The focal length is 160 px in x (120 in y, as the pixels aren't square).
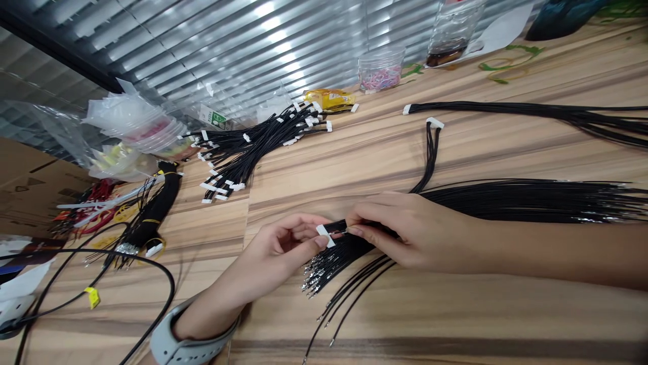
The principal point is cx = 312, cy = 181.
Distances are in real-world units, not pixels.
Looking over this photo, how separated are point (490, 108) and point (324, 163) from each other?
254 millimetres

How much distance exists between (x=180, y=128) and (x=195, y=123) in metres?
0.118

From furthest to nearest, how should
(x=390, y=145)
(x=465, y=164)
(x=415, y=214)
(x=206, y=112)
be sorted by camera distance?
1. (x=206, y=112)
2. (x=390, y=145)
3. (x=465, y=164)
4. (x=415, y=214)

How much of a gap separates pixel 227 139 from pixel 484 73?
1.693ft

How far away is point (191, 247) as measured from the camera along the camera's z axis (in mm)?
246

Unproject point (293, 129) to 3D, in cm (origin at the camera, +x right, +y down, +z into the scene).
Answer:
(-3.6, -13.4, 30.8)

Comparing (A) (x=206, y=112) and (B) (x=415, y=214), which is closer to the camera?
(B) (x=415, y=214)

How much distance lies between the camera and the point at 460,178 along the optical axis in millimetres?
180

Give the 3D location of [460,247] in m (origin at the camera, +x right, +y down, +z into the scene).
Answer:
(0.099, 0.058, 0.105)

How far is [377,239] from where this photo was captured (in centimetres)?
13.4

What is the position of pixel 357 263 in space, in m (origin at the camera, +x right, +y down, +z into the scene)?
(0.046, 0.110, 0.161)

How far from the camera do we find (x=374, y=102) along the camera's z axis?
0.322m

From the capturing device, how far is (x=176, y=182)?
0.373 metres

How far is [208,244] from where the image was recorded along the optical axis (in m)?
0.239

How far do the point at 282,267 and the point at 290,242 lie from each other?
0.056 metres

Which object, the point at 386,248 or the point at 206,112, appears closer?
the point at 386,248

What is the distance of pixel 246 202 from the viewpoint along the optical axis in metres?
0.266

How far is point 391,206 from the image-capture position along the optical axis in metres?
0.127

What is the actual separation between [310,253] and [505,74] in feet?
1.478

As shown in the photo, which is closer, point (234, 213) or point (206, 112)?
point (234, 213)

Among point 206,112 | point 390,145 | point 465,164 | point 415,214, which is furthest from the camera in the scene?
point 206,112

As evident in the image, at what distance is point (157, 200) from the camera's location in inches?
13.68

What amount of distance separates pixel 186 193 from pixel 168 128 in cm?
21.0
